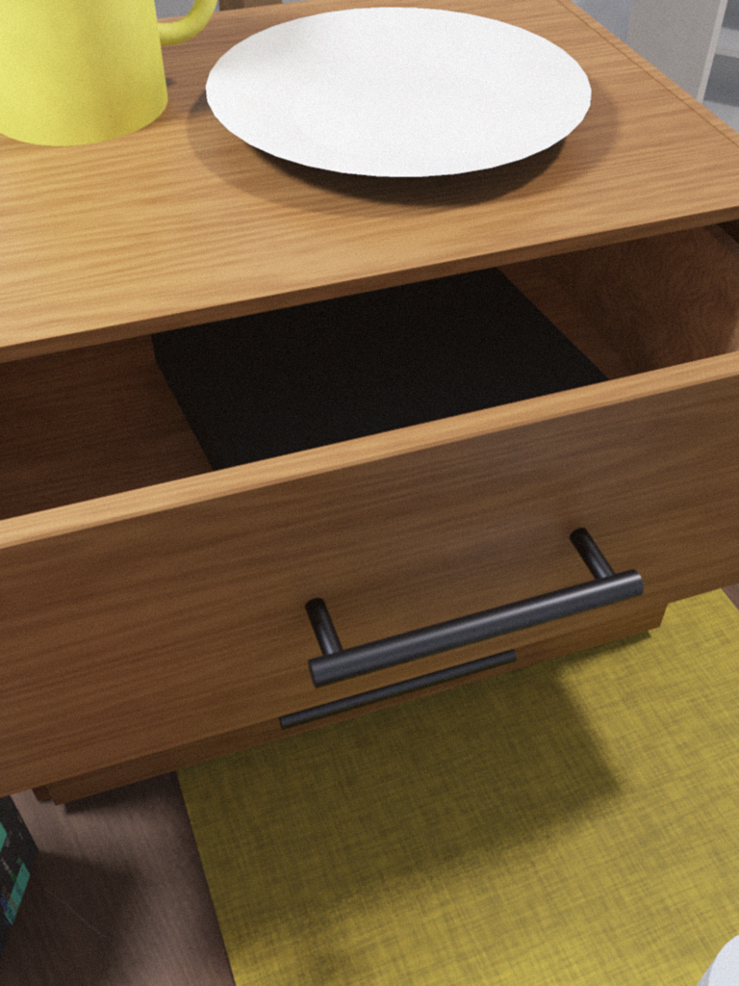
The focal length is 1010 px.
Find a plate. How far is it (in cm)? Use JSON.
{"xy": [398, 91], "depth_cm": 50.7}
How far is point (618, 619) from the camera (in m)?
0.630
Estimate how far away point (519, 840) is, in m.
0.563
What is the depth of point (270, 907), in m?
0.537
